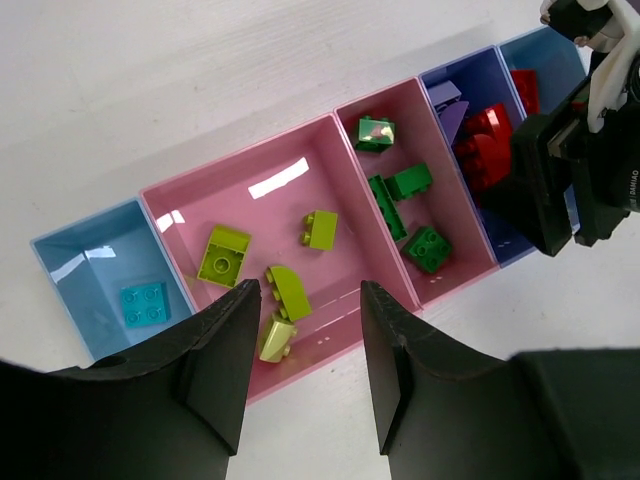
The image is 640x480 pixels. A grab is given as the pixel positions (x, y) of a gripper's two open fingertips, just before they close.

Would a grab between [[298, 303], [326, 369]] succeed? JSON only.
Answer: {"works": true}

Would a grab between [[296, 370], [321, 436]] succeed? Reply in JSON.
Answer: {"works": false, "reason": "finger_hits_object"}

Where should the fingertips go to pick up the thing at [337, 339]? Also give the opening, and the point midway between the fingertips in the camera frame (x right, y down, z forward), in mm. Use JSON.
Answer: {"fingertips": [[292, 303], [306, 378]], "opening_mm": 62, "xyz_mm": [-19, 76, 312]}

